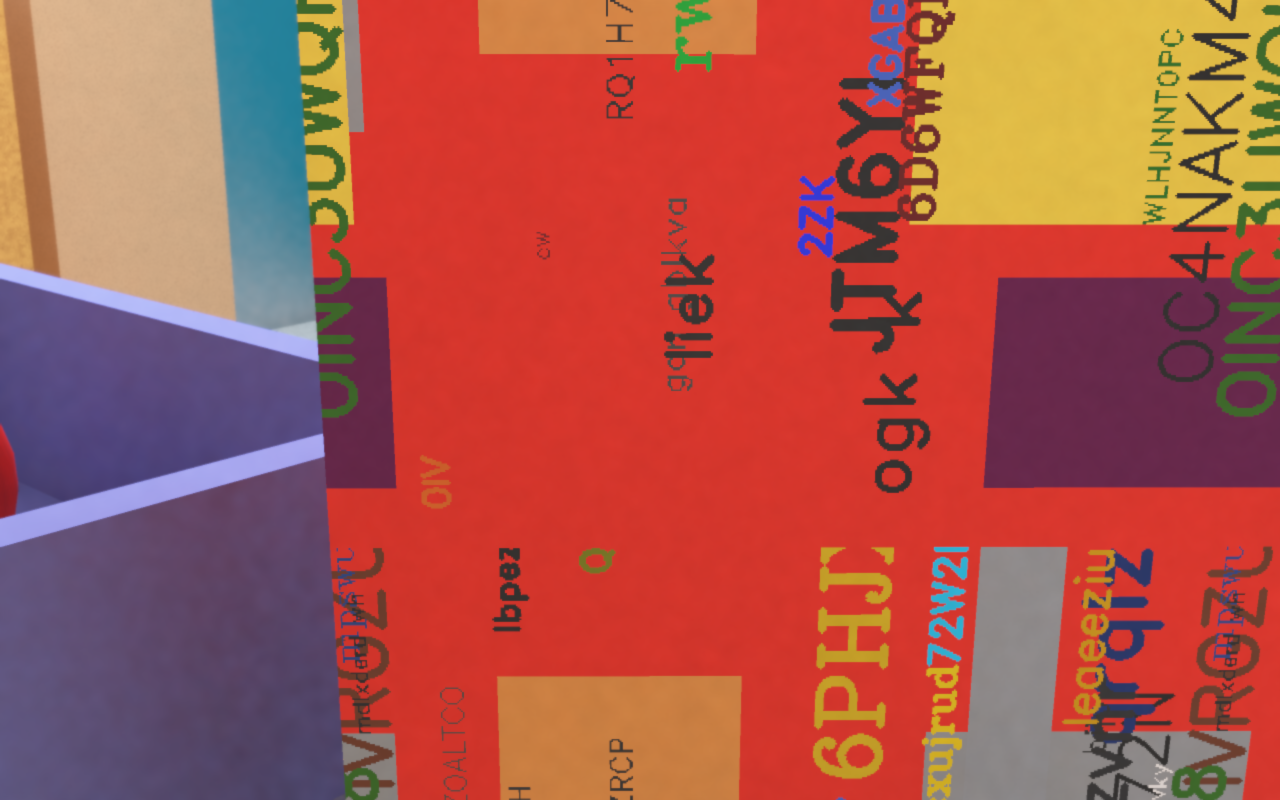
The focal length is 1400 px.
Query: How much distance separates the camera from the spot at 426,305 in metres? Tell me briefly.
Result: It's about 0.198 m away.
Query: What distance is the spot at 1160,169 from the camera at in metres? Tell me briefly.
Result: The depth is 0.194 m.
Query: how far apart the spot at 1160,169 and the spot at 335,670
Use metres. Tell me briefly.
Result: 0.187 m
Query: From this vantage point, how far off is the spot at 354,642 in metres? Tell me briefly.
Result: Roughly 0.212 m.
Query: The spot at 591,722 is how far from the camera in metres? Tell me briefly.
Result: The spot at 591,722 sits about 0.216 m away.
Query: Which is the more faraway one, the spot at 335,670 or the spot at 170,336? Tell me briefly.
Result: Looks like the spot at 170,336.
